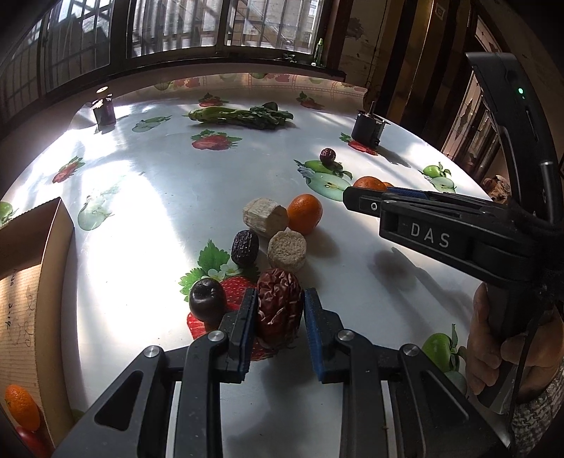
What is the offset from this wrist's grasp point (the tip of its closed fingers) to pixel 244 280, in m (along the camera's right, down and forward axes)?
(-0.026, -0.004, 0.017)

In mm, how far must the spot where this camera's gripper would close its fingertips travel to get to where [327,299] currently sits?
38

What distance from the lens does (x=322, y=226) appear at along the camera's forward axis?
7.71 inches

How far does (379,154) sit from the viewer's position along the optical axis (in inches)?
14.00

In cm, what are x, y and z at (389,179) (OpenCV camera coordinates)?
(16.4, -8.7, 29.0)

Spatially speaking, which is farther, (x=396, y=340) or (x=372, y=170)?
(x=372, y=170)

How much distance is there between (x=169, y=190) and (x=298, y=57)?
52.25 inches

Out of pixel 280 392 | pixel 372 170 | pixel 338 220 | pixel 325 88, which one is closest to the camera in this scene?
pixel 280 392

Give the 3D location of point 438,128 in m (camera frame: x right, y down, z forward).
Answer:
(1.637, -1.136, 1.601)

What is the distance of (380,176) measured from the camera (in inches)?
11.43

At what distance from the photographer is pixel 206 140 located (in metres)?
0.287

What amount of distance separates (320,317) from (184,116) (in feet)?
1.497

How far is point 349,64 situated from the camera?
3.313 ft

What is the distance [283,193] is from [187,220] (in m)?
0.100

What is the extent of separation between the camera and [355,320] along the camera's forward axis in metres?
0.138

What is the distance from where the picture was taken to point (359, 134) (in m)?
0.369

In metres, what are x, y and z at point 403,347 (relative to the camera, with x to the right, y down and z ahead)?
(0.046, 0.041, 0.064)

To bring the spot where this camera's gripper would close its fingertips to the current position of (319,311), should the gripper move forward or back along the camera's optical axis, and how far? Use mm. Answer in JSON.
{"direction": "back", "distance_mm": 37}

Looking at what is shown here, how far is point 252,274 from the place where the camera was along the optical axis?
152mm

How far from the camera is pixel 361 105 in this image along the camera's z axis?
1.876ft

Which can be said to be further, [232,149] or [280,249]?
[232,149]

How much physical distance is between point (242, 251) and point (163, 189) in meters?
0.127

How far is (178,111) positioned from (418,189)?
0.504 metres

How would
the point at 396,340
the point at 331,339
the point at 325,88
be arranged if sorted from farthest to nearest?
the point at 325,88 → the point at 396,340 → the point at 331,339

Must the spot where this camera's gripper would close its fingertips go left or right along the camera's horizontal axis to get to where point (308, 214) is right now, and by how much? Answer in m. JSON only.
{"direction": "right", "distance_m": 0.021}

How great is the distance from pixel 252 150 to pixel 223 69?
3.305ft

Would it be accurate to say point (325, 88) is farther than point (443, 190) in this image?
Yes
